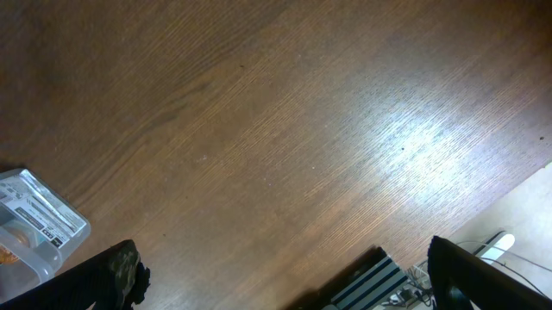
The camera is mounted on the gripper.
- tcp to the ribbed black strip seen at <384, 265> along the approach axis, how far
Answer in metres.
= 0.221
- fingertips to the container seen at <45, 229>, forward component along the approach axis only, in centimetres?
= 15.7
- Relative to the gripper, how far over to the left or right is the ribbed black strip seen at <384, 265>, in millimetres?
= right by 154
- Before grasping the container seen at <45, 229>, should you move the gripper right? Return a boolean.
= false
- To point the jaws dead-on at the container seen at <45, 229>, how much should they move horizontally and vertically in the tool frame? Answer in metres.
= left by 0.239, down by 0.121
